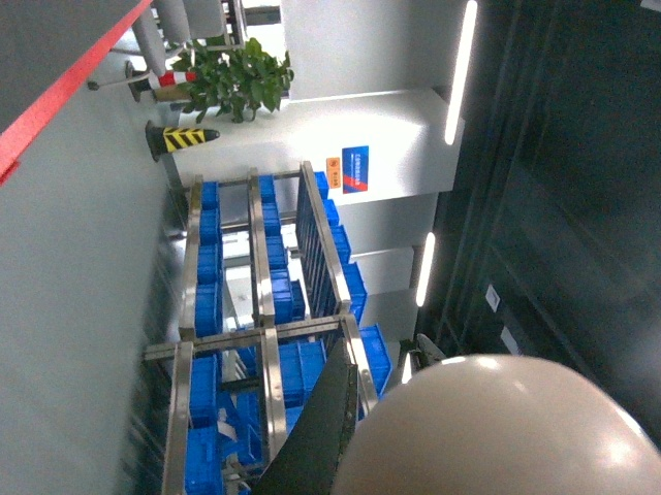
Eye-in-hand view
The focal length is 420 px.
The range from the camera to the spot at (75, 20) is 0.621 m.
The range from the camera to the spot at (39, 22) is 0.513 m.
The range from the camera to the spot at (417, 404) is 0.077 m.
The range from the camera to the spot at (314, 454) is 0.069 m.
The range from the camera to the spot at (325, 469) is 0.067 m.
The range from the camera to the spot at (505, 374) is 0.077 m.
